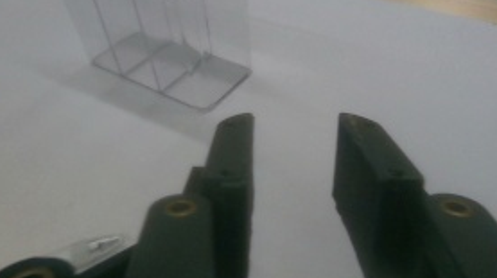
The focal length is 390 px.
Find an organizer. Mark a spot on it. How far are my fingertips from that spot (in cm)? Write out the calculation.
Where the fingertips would meet: pixel (290, 141), depth ≈ 11.2 cm
Organizer: pixel (149, 11), depth ≈ 24.1 cm
Forward = object depth - fingertip depth = 24.1 - 11.2 = 12.9 cm
Right of the fingertips ≈ -7.7 cm
Down from the fingertips ≈ -7.3 cm
Straight-line distance = √(forward² + right² + down²) = √(12.9² + (-7.7)² + (-7.3)²) = 16.7 cm
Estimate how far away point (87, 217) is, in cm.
21.0
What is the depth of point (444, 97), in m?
0.268
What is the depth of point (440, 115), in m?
0.256
